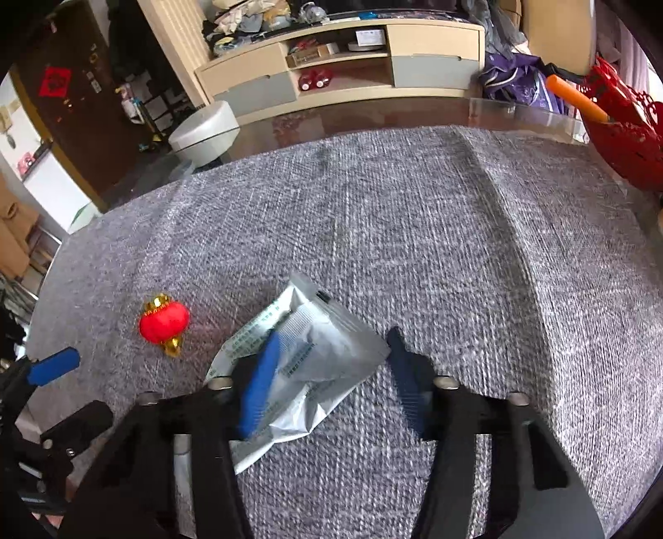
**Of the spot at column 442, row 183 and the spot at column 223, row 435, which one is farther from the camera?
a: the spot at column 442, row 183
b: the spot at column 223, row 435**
a

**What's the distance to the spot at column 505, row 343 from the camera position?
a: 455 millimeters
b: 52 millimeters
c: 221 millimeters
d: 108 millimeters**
d

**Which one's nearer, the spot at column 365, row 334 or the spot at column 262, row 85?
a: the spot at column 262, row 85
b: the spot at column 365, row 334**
b

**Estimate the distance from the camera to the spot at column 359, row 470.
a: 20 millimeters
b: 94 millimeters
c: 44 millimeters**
b

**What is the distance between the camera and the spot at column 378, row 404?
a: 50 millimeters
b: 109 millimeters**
b

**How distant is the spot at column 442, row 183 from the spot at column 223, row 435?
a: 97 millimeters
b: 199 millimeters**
b

